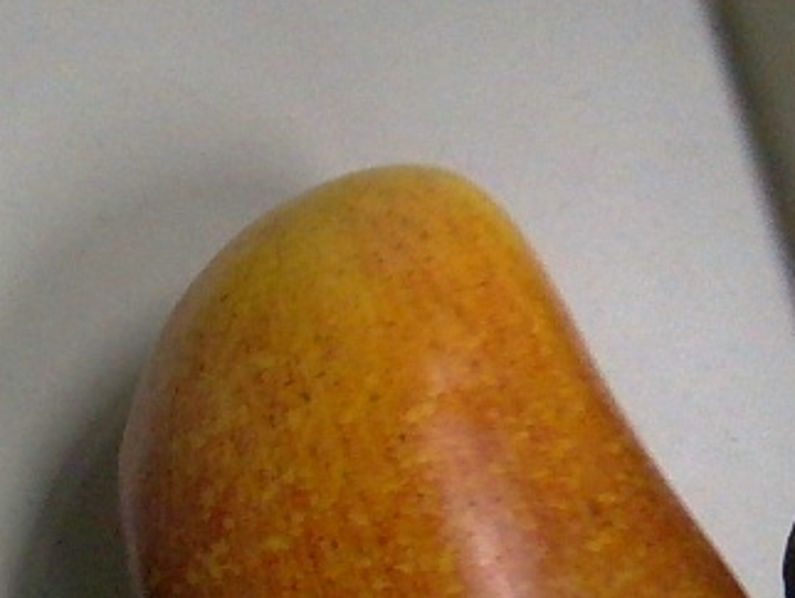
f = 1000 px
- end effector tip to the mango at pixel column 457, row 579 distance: 23 mm
